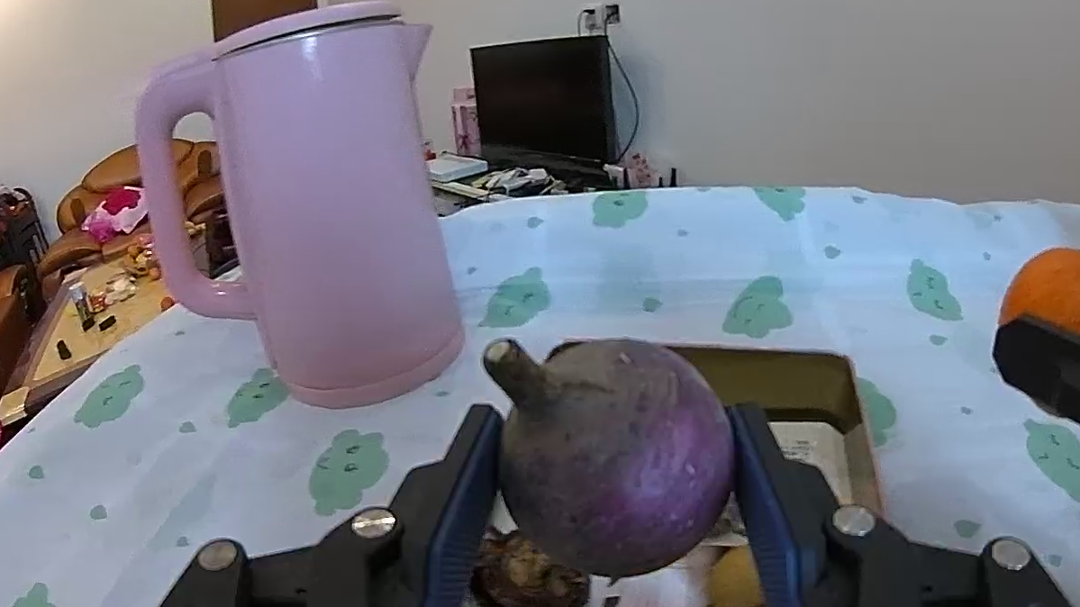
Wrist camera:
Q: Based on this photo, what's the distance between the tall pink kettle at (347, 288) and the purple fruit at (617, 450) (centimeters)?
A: 24.4cm.
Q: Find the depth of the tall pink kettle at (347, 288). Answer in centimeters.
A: 28.2cm.
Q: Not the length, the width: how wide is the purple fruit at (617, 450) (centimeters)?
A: 4.4cm.
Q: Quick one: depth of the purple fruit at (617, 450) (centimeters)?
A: 9.1cm.
